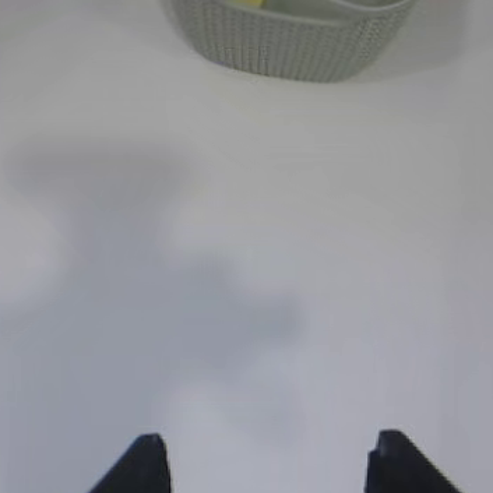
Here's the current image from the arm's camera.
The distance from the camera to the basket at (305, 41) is 38.8 cm.
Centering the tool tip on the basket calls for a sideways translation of 2.8 cm to the right.
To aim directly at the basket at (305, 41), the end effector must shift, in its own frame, up.
